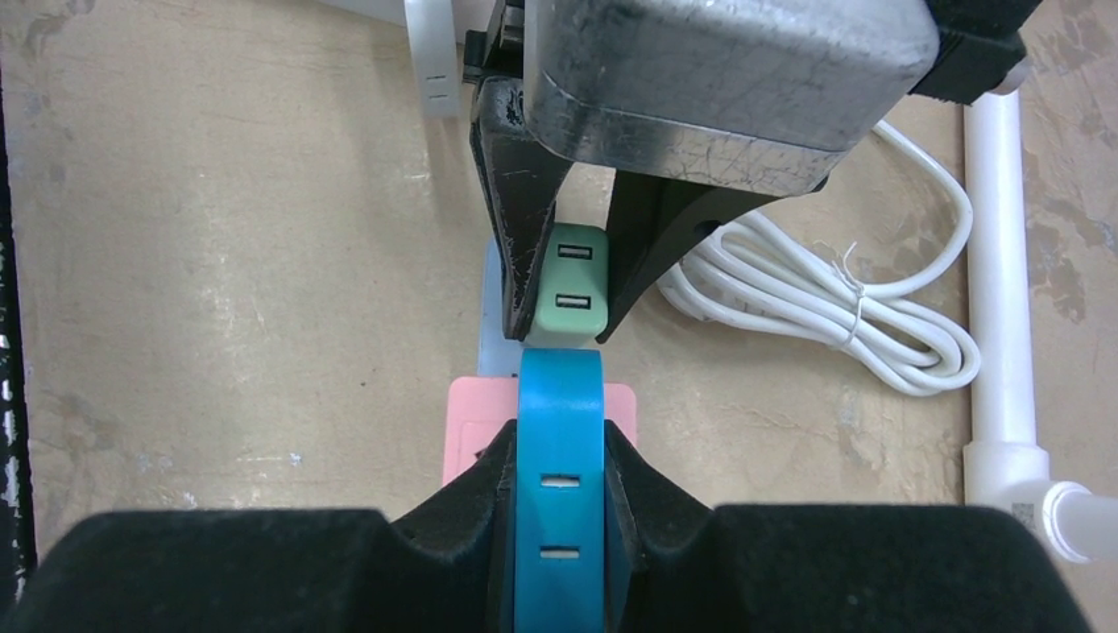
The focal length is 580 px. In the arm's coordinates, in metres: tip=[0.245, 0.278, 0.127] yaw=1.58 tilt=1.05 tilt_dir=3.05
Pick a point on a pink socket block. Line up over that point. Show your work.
Pink socket block: pixel (483, 396)
Going straight down, the gripper lands at: (519, 440)
Gap right in the image ≈ -0.020 m
Gap up in the image ≈ 0.010 m
Image right, in the arm's axes = (cos(yaw), sin(yaw)) = (cos(1.58), sin(1.58)) = (-0.009, 1.000)
Image up, in the arm's axes = (-sin(yaw), cos(yaw)) = (-1.000, -0.009)
Move = gap right * image right + gap up * image up = -0.020 * (-0.009, 1.000) + 0.010 * (-1.000, -0.009) = (-0.010, -0.020) m
Goal = tip + move = (0.245, 0.278) + (-0.010, -0.020) = (0.235, 0.258) m
Distance to move = sqrt((-0.010)^2 + (-0.020)^2) = 0.022 m
Already lined up (within 0.02 m)? 0.022 >= 0.02, so no
